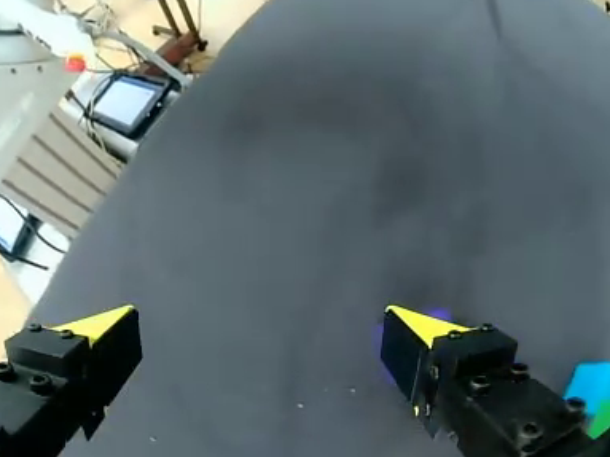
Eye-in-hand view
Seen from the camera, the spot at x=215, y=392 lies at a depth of 0.163 metres.
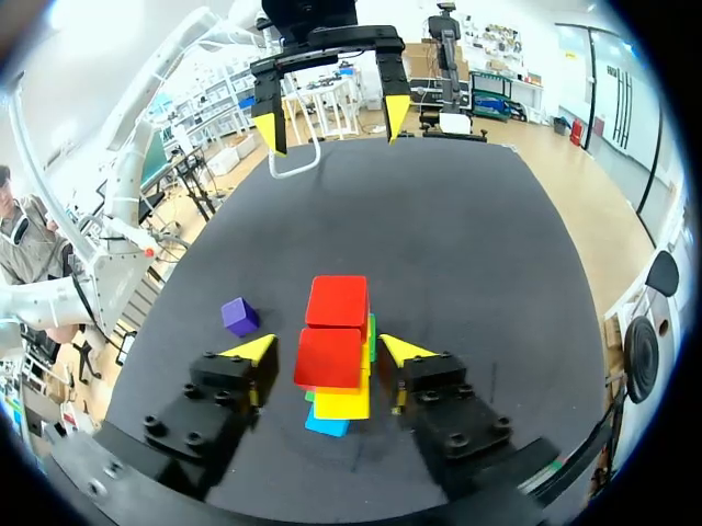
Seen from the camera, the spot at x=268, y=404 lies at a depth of 0.189 metres.
